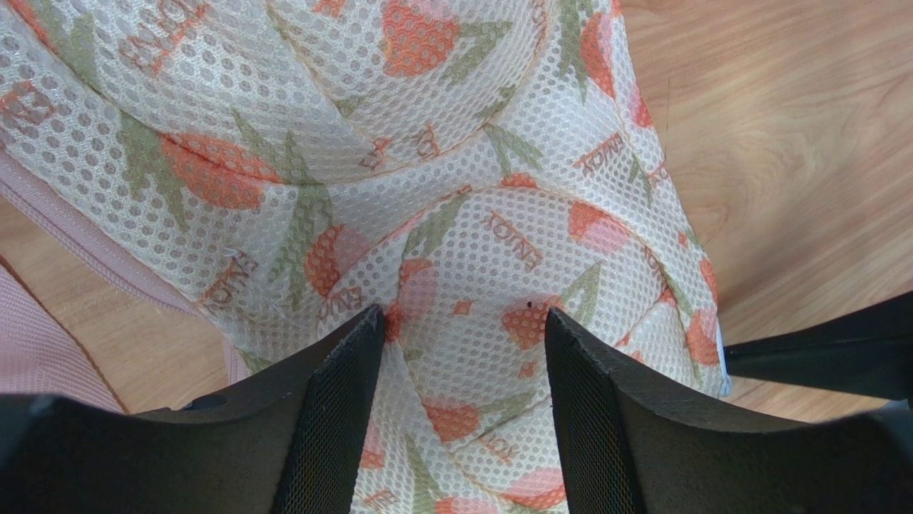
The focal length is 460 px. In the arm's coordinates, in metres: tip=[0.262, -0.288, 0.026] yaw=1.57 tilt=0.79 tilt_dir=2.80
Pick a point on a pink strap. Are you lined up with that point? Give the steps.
Pink strap: at (46, 366)
Going straight down, the gripper lands at: (460, 320)
Gap right in the image ~ -0.119 m
Gap up in the image ~ -0.010 m
Image right, in the arm's axes = (cos(yaw), sin(yaw)) = (cos(1.57), sin(1.57)) = (0.001, 1.000)
Image up, in the arm's axes = (-sin(yaw), cos(yaw)) = (-1.000, 0.001)
Move = gap right * image right + gap up * image up = -0.119 * (0.001, 1.000) + (-0.010) * (-1.000, 0.001) = (0.010, -0.119) m
Goal = tip + move = (0.262, -0.288) + (0.010, -0.119) = (0.272, -0.407) m
Length of the move = sqrt(0.010**2 + (-0.119)**2) = 0.119 m
Lined up (within 0.02 m)? 0.119 >= 0.02, so no
